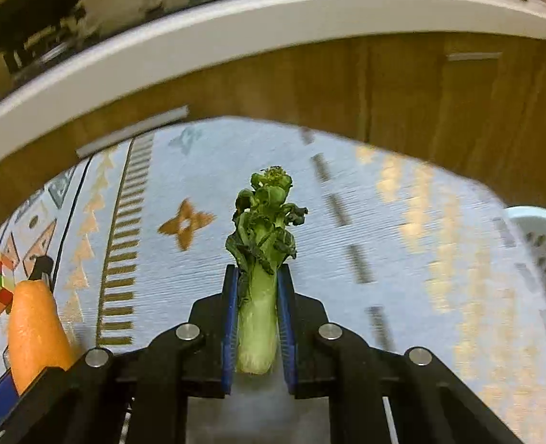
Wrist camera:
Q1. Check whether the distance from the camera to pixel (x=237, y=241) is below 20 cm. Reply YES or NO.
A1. YES.

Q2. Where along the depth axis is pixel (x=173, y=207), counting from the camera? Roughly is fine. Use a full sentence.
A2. The distance between the camera and pixel (x=173, y=207) comes out to 22 cm.

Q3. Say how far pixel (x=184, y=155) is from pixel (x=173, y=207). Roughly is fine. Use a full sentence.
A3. Taking depth into account, pixel (x=184, y=155) and pixel (x=173, y=207) are 6 cm apart.

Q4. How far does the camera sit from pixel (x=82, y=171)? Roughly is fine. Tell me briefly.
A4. In camera coordinates, pixel (x=82, y=171) has a depth of 28 cm.

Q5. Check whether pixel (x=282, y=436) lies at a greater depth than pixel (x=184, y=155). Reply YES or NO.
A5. NO.

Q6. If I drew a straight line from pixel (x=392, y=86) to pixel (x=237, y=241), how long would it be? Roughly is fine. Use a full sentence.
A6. In the real scene, pixel (x=392, y=86) and pixel (x=237, y=241) are separated by 35 cm, point to point.

